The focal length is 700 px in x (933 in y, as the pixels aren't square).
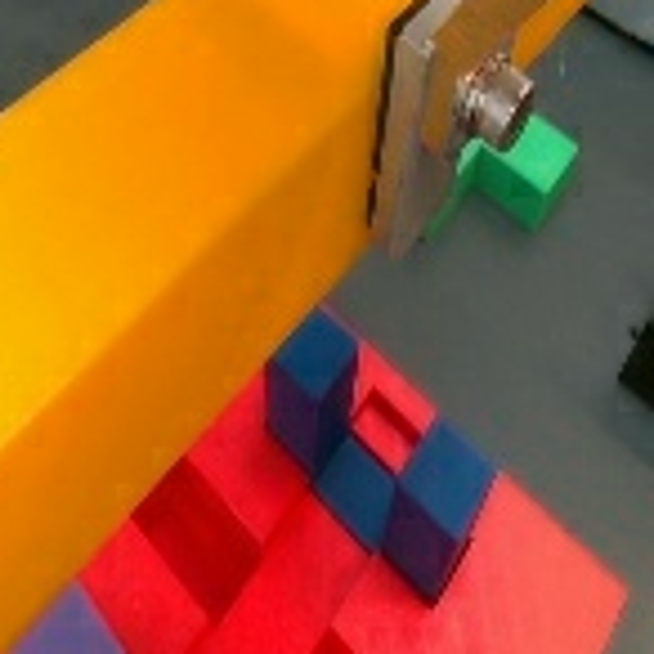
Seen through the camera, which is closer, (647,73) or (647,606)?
(647,606)

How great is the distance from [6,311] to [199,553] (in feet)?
0.926

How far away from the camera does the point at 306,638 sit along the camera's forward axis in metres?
0.320

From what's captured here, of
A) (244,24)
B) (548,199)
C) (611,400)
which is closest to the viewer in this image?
(244,24)

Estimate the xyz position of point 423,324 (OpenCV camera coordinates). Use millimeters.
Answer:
(60, -2, 450)

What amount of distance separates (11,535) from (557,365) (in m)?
0.393

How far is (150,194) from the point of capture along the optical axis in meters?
0.108

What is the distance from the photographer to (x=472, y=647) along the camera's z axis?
1.027 feet

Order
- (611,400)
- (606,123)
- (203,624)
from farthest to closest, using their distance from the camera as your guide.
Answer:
(606,123), (611,400), (203,624)

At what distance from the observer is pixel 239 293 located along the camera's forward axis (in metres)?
0.118

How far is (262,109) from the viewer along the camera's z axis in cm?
11.8

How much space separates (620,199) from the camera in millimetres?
507

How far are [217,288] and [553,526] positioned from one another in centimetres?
26.8

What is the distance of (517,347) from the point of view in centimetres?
44.7

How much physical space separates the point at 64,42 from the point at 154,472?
36.6 centimetres

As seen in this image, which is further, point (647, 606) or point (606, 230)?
point (606, 230)

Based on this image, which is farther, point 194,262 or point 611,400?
point 611,400

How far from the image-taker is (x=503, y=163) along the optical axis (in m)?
0.476

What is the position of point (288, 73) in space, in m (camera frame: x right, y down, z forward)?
(-0.007, -0.034, 0.122)

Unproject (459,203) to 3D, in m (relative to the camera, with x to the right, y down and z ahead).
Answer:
(0.092, -0.065, 0.495)

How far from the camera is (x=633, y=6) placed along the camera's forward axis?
57.7cm

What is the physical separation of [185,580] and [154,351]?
0.277 meters

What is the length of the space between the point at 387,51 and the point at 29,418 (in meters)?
0.075
